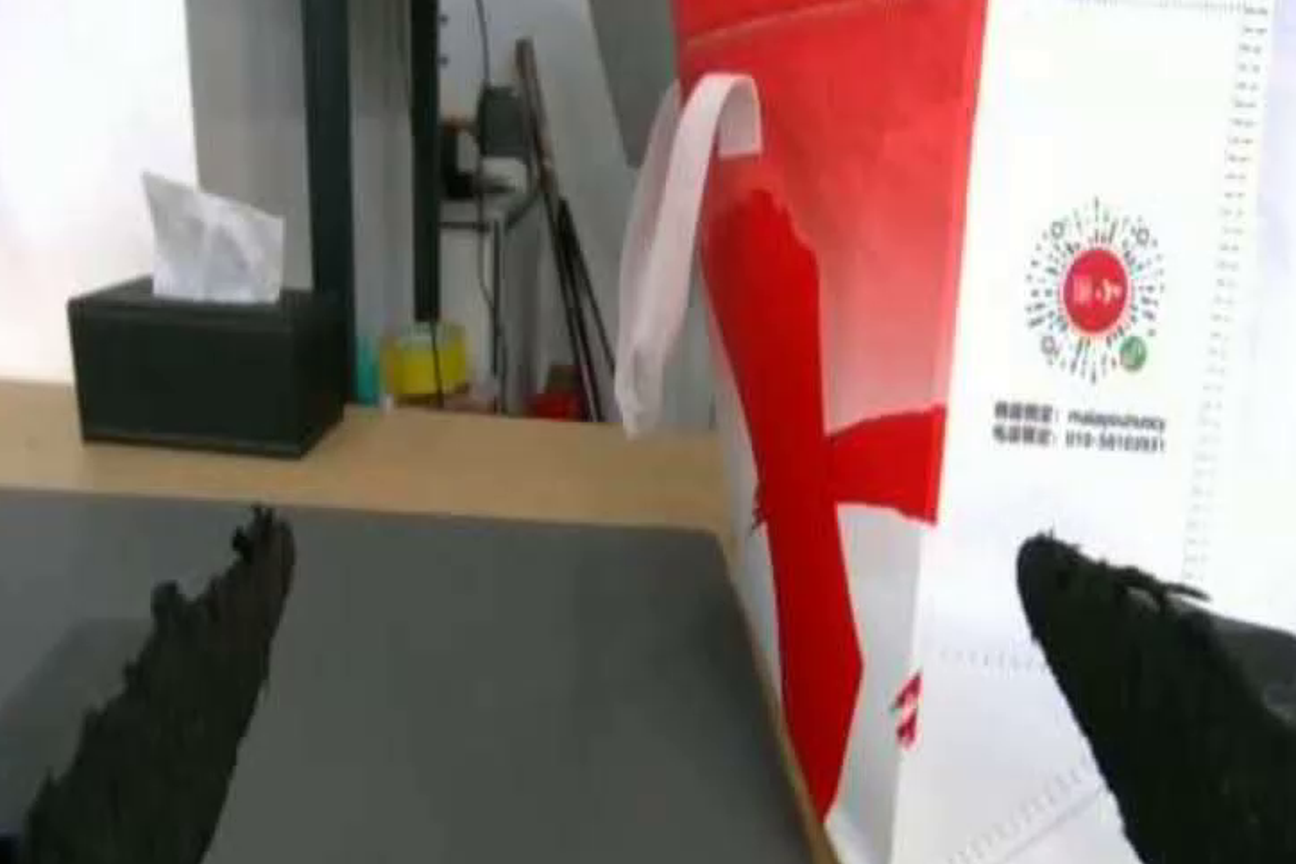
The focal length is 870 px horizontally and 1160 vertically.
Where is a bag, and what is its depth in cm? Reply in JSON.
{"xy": [971, 208], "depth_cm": 28.4}
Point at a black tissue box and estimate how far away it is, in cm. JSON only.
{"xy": [178, 374], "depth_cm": 73.4}
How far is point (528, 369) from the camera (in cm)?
292.3
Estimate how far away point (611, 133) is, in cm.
286.9
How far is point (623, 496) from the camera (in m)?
0.712
